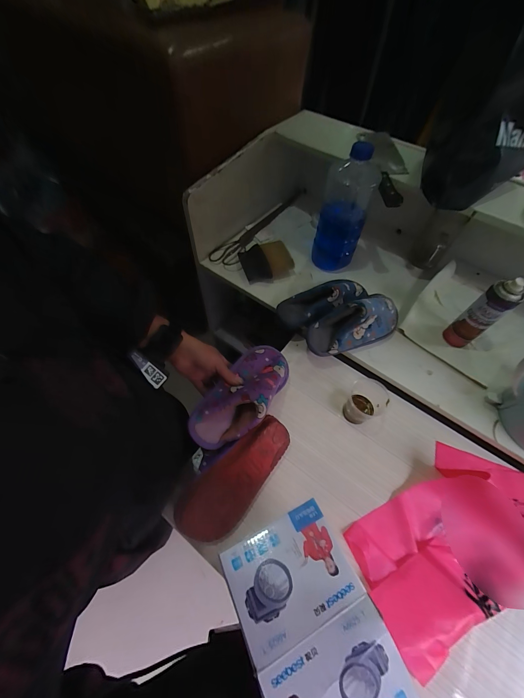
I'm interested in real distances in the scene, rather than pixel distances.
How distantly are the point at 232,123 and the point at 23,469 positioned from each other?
0.94 meters

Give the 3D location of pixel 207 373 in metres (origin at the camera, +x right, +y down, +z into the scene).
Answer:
(-0.094, 0.042, 0.473)

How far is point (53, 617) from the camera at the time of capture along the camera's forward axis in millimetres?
152

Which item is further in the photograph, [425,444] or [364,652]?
[425,444]

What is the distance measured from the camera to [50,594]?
155 mm

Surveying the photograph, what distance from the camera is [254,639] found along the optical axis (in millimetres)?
246

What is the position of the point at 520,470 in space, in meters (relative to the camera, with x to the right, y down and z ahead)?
(0.453, 0.213, 0.482)

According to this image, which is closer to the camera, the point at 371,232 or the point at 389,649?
the point at 389,649

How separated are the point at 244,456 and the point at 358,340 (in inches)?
12.28

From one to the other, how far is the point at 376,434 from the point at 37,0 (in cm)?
124.6

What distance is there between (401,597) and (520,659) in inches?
7.12

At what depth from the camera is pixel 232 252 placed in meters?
0.70

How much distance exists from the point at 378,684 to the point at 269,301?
0.59 m

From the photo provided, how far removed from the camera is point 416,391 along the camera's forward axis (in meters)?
0.53

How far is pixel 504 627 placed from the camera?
0.40 metres

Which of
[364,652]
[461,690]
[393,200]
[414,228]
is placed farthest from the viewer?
[414,228]

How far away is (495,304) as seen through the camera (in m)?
0.48

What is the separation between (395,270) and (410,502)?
520mm

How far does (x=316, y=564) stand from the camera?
0.904 feet

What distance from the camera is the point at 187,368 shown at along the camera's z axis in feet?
1.43

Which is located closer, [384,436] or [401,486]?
[401,486]

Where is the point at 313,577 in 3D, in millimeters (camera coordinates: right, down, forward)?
(51, 223, 270)

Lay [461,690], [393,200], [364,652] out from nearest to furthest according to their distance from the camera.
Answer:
[364,652] → [461,690] → [393,200]
